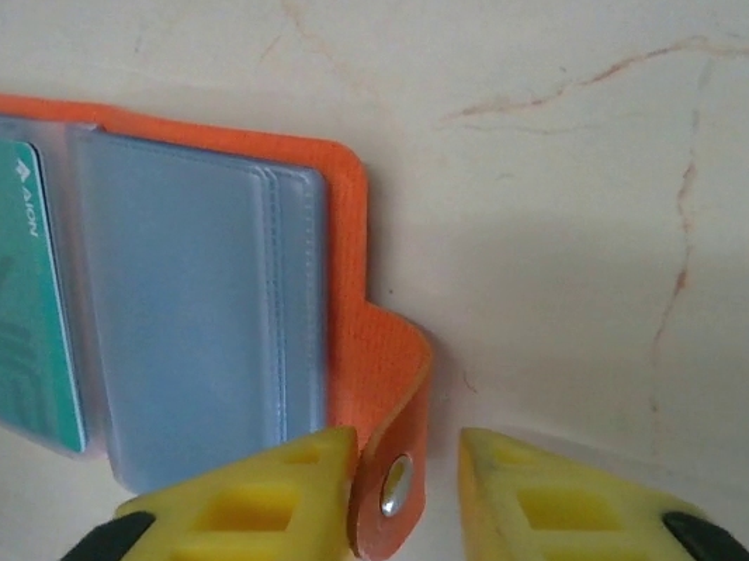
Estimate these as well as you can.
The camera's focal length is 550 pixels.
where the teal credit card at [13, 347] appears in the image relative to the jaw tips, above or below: above
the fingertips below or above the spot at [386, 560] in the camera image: above
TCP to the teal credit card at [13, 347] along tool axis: 2 in
